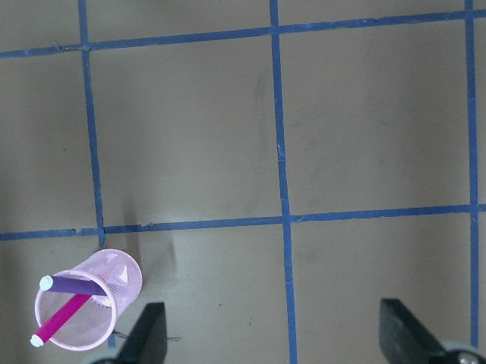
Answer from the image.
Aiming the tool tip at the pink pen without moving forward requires 0.21 m left and 0.11 m down.
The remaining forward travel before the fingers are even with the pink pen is 0.18 m.
